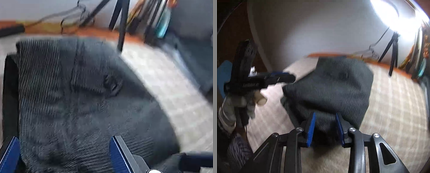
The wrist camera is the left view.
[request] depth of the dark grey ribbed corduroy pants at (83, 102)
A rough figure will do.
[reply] 20 centimeters.
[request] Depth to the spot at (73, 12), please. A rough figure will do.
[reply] 44 centimeters.
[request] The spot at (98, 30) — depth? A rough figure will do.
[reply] 51 centimeters.
